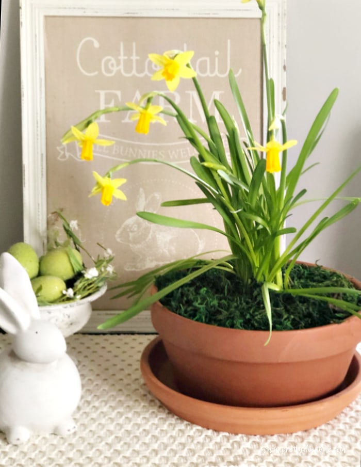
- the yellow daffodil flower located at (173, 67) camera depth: 776 mm
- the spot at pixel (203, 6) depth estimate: 1037 mm
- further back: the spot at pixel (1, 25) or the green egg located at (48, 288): the spot at pixel (1, 25)
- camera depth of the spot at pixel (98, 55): 1043 mm
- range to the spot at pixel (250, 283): 890 mm
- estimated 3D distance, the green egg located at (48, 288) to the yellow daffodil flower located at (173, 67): 304 mm
